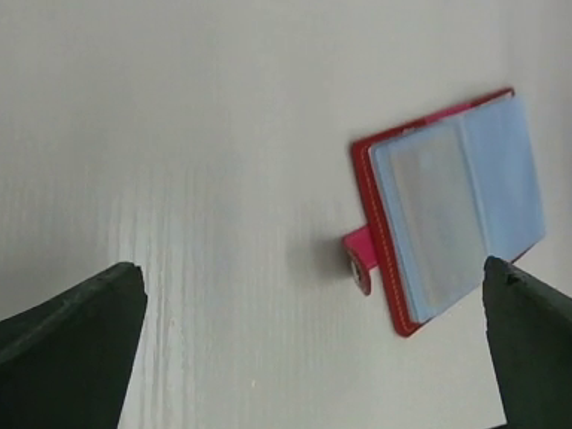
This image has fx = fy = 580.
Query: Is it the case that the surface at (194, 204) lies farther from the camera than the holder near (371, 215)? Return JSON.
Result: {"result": false}
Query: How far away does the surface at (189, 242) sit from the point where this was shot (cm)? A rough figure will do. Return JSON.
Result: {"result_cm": 23}
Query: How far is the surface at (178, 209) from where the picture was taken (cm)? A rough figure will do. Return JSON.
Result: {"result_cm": 23}
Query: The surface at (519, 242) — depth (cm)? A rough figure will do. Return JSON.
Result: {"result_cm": 36}
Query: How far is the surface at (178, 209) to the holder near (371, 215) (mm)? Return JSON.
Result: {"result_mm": 102}
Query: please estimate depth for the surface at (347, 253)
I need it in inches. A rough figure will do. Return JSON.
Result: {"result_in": 11}
